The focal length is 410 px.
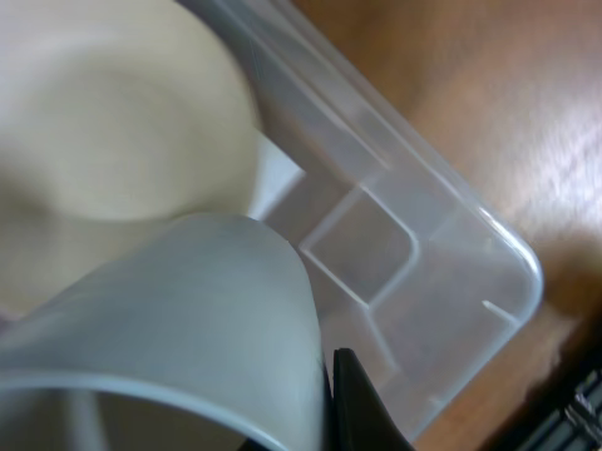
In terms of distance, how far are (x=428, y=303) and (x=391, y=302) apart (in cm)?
3.1

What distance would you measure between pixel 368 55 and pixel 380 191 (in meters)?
0.11

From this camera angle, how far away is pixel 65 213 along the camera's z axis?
0.29 meters

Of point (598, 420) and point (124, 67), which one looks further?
point (598, 420)

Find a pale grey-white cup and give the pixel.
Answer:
(178,327)

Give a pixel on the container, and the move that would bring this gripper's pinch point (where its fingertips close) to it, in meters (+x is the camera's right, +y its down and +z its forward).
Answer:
(478, 262), offset (0.144, -0.003, 0.238)

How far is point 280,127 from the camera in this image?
31.7 cm

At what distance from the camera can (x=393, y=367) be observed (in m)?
0.34

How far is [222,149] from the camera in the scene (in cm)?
27.5

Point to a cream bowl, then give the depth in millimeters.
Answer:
[77, 138], 287 millimeters

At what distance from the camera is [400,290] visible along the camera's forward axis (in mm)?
332

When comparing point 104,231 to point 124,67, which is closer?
point 124,67

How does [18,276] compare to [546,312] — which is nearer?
[18,276]

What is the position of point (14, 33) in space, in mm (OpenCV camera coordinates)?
(-159, -107, 238)

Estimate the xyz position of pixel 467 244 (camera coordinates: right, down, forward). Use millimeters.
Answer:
(139, 16, 331)

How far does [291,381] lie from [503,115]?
322mm

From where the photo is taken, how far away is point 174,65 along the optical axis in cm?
26.5

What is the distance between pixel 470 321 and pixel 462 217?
90 millimetres

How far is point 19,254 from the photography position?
0.28 m

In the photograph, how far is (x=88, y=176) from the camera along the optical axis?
11.58 inches
